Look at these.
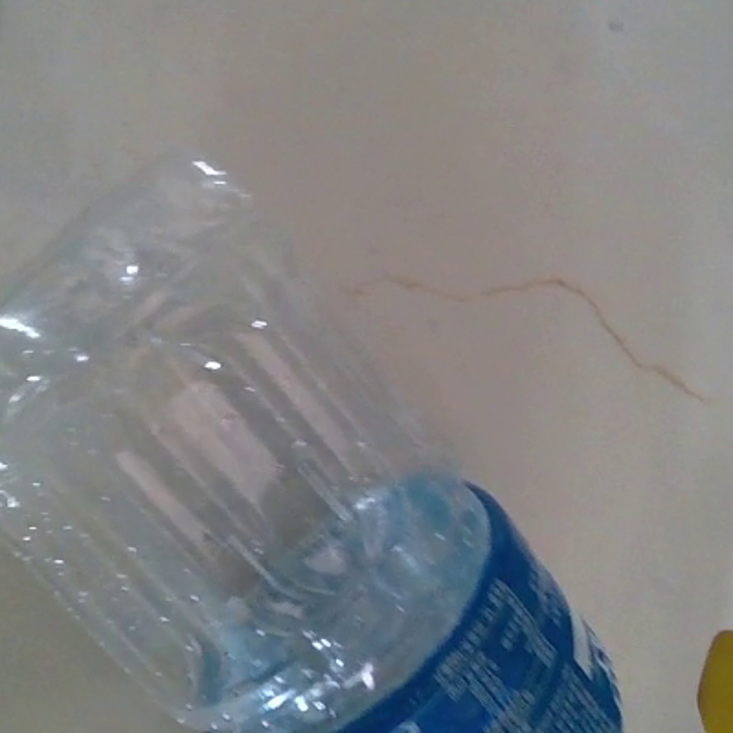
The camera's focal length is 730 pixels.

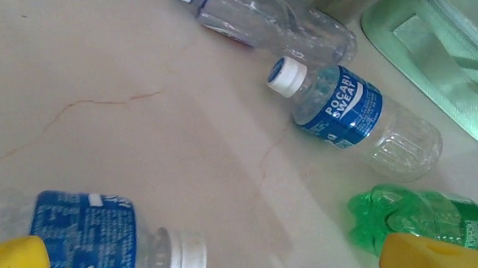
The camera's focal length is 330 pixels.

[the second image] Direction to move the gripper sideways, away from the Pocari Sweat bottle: left.
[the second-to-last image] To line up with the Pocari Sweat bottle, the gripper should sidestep left.
